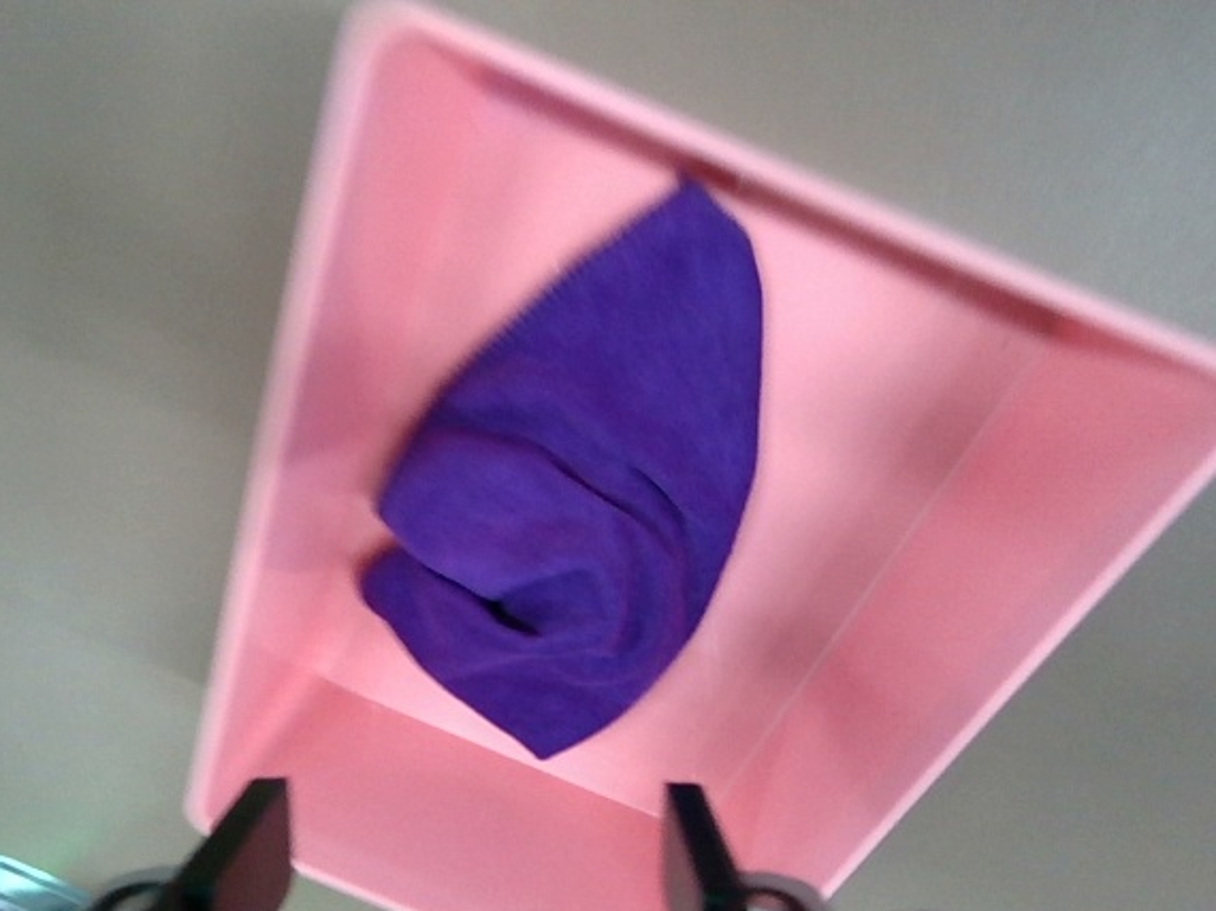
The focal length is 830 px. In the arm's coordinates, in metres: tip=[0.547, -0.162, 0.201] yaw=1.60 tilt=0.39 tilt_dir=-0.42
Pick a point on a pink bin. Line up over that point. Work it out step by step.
Pink bin: at (986, 436)
Going straight down, the gripper lands at: (588, 457)
Offset right in the picture: about 0.150 m
Offset up in the picture: about 0.011 m
Picture right, in the arm's axes = (cos(yaw), sin(yaw)) = (cos(1.60), sin(1.60)) = (-0.029, 1.000)
Picture up, in the arm's axes = (-sin(yaw), cos(yaw)) = (-1.000, -0.029)
Move = offset right * picture right + offset up * picture up = 0.150 * (-0.029, 1.000) + 0.011 * (-1.000, -0.029) = (-0.015, 0.150) m
Goal = tip + move = (0.547, -0.162) + (-0.015, 0.150) = (0.532, -0.012) m
Length of the move = sqrt((-0.015)^2 + 0.150^2) = 0.151 m
Lined up already (within 0.02 m)? 0.151 >= 0.02, so no
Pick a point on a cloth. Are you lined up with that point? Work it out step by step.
Cloth: at (564, 500)
Going straight down, the gripper lands at: (588, 457)
Offset right in the picture: about -0.007 m
Offset up in the picture: about -0.014 m
Picture right, in the arm's axes = (cos(yaw), sin(yaw)) = (cos(1.60), sin(1.60)) = (-0.029, 1.000)
Picture up, in the arm's axes = (-sin(yaw), cos(yaw)) = (-1.000, -0.029)
Move = offset right * picture right + offset up * picture up = -0.007 * (-0.029, 1.000) + (-0.014) * (-1.000, -0.029) = (0.014, -0.007) m
Goal = tip + move = (0.547, -0.162) + (0.014, -0.007) = (0.561, -0.169) m
Length of the move = sqrt(0.014^2 + (-0.007)^2) = 0.016 m
Lined up (within 0.02 m)? 0.016 < 0.02, so yes
